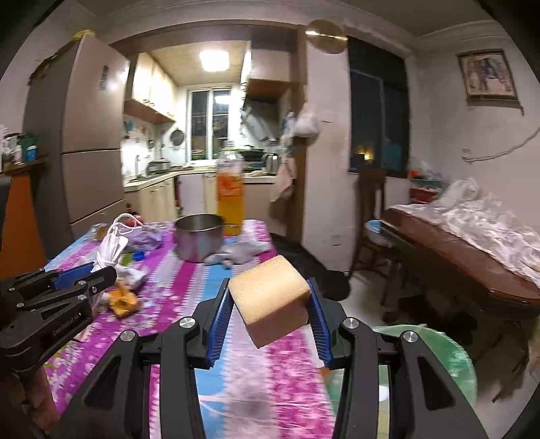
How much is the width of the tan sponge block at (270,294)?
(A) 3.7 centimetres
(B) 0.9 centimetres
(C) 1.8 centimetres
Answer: A
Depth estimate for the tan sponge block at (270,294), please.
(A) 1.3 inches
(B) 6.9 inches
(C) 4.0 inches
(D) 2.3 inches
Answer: C
